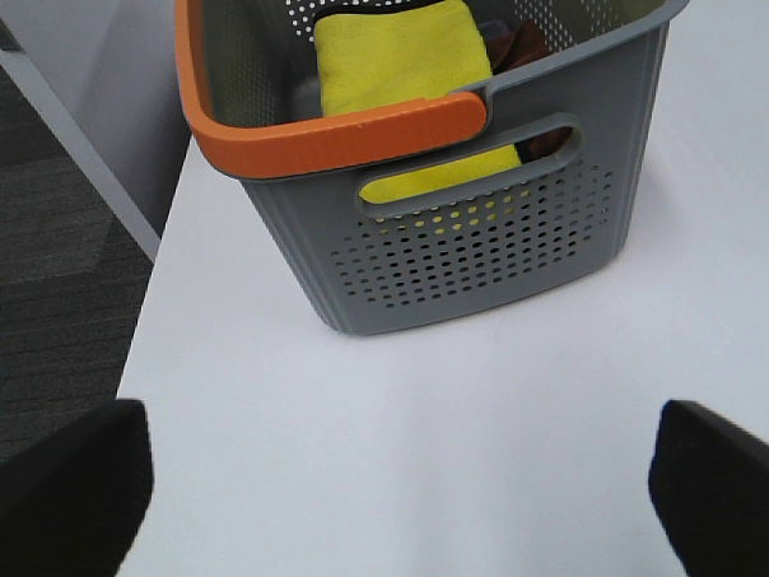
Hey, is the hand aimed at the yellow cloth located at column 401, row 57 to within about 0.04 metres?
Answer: No.
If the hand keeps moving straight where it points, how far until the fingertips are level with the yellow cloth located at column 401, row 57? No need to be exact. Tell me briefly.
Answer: Still 0.43 metres.
